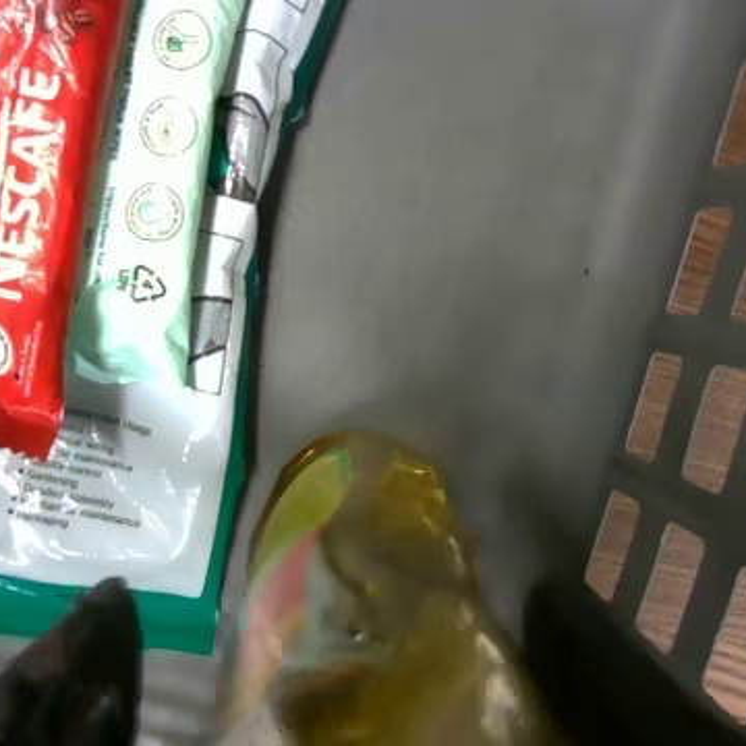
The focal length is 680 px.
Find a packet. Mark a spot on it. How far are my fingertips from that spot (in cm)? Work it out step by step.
Where the fingertips would meet: at (342, 612), depth ≈ 9.5 cm
Packet: at (133, 309), depth ≈ 15.3 cm
Ahead = object depth − fingertip depth = 15.3 − 9.5 = 5.8 cm
Right of the fingertips ≈ -4.8 cm
Down from the fingertips ≈ -4.8 cm
Distance = √(ahead² + right² + down²) = √(5.8² + (-4.8)² + (-4.8)²) = 8.9 cm
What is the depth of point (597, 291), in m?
0.177
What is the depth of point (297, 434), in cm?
17.9
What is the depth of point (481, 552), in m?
0.186
